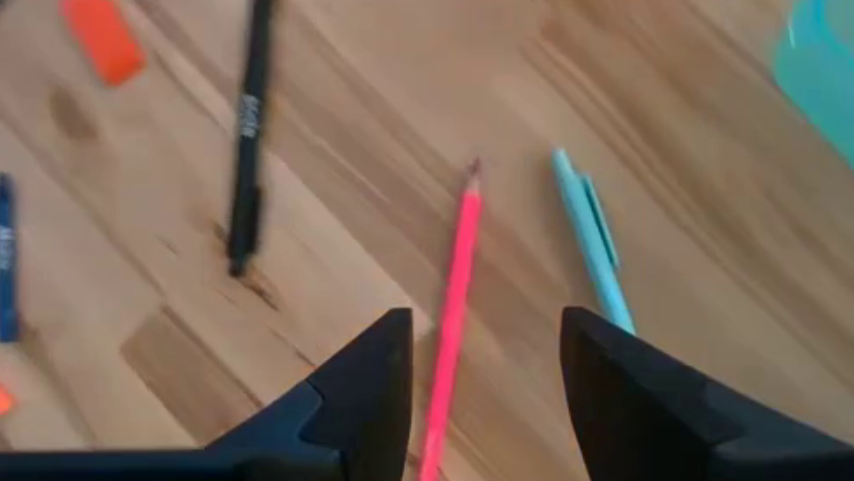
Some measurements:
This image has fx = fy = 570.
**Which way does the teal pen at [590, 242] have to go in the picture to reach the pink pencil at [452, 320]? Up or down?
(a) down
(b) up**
(a) down

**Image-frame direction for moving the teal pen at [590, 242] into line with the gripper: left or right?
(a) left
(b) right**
(a) left

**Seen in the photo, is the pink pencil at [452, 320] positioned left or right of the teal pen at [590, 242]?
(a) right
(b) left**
(b) left

